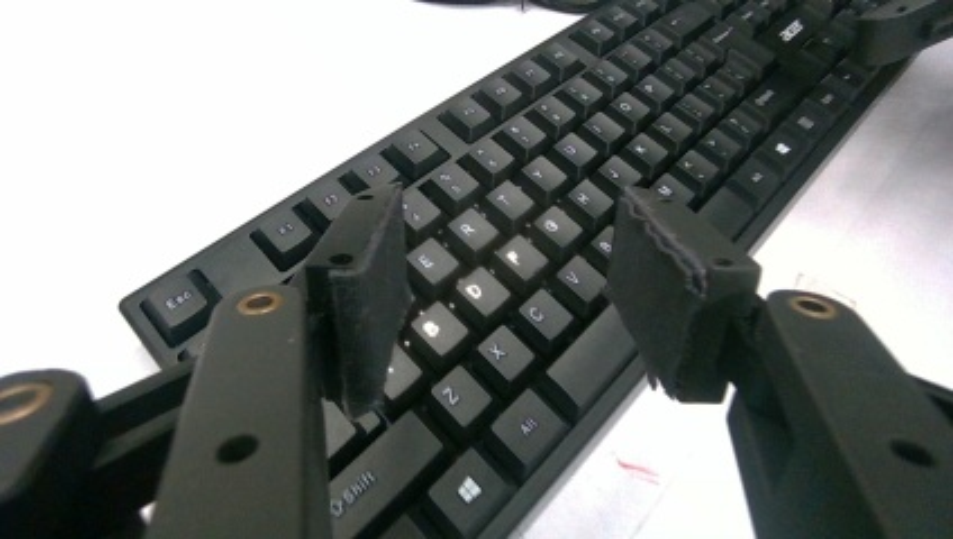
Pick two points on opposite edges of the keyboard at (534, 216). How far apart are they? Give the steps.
Real span ≈ 13.1 cm
Opposite edges: (459, 95), (640, 387)
Apparent span = √((640 - 459)² + (387 - 95)²) = 344 px
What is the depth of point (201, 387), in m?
0.06
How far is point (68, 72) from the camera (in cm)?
21.7
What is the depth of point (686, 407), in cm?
16.5
